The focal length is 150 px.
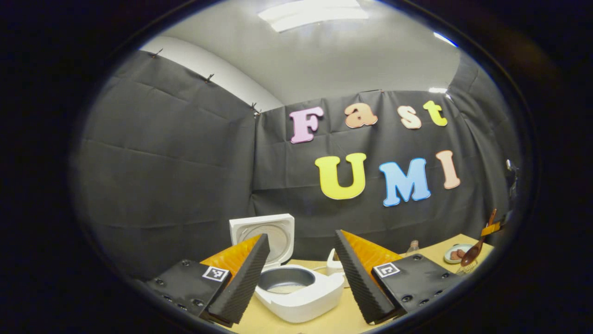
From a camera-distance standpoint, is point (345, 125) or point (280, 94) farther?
point (280, 94)

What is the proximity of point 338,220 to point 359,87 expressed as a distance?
9.029 ft

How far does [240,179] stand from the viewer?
109.8 cm

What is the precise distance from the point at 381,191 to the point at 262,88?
309.2cm

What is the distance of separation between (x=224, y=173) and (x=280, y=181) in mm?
424

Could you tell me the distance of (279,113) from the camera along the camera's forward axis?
134.4cm

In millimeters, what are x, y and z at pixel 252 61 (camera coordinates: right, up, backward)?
(-796, 2181, -1889)

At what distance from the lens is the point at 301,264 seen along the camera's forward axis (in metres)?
0.776

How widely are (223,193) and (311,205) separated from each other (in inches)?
24.16

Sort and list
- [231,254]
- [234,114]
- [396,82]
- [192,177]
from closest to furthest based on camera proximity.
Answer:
[231,254], [192,177], [234,114], [396,82]

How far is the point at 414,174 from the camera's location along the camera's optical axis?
2.416 feet

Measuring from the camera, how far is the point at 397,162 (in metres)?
0.812

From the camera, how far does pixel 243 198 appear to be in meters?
1.080

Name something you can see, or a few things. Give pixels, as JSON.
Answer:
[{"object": "white rice cooker", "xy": [301, 297]}, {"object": "wire holder", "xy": [466, 268]}]

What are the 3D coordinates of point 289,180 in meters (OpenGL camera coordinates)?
(-0.058, -0.097, -1.076)

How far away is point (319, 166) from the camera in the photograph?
1014 mm

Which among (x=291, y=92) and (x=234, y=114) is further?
(x=291, y=92)

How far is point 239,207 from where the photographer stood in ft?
3.334
